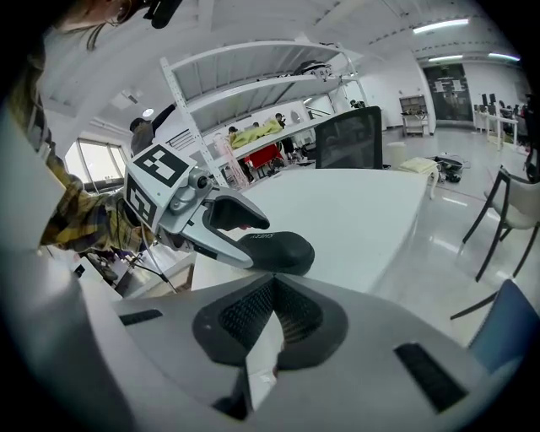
Could you work out the distance between the point at column 359, row 245 and the point at column 377, row 251? No need to be exact. Reply in plain English. Answer: In the real scene, the point at column 359, row 245 and the point at column 377, row 251 are separated by 3 cm, point to point.
For the log: distance between the point at column 212, row 202 and the point at column 380, row 285? No need to be exact. Reply in plain English. Answer: The point at column 212, row 202 and the point at column 380, row 285 are 25 cm apart.
What's the camera depth reading for the point at column 377, row 251? No need to be exact. Reply in plain English. Answer: The range from the camera to the point at column 377, row 251 is 15 cm.
please estimate depth for the point at column 359, row 245
No need to be exact. Reply in plain English. Answer: The range from the camera to the point at column 359, row 245 is 18 cm.
